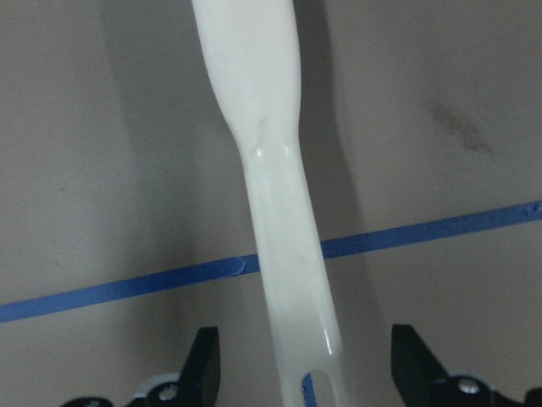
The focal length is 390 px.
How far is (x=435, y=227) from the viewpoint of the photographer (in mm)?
206

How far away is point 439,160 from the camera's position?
0.667 feet

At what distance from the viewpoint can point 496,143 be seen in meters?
0.202

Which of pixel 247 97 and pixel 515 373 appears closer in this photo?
pixel 247 97

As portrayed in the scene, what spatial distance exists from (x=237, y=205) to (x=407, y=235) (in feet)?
0.299

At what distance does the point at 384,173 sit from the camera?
20.4 centimetres

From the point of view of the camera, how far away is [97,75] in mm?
205

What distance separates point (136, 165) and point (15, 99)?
0.239 feet

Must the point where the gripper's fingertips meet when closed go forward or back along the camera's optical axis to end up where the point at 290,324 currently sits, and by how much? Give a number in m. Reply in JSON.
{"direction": "back", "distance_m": 0.024}

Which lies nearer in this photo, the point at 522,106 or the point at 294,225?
the point at 294,225

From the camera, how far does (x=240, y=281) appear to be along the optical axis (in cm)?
21.2

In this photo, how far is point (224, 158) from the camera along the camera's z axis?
0.677 feet

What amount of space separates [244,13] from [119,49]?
9.0cm

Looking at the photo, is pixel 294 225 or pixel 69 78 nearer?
pixel 294 225

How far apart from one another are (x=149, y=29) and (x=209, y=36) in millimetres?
71

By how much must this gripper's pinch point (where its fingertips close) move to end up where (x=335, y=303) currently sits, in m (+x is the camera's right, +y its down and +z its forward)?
(0.021, -0.004, 0.051)

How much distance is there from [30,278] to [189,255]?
0.089 m

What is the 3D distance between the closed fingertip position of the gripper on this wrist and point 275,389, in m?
0.073

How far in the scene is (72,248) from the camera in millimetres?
213

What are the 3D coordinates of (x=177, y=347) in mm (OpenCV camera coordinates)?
(-53, 78, 216)

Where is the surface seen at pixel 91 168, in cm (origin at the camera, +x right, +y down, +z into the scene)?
(-9.7, -2.0, 20.9)

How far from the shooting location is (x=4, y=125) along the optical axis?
0.208 metres

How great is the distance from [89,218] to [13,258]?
0.161 feet

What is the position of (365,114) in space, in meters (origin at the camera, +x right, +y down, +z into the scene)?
(0.047, -0.047, 0.202)

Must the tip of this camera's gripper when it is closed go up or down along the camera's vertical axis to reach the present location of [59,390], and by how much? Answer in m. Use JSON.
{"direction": "down", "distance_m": 0.047}
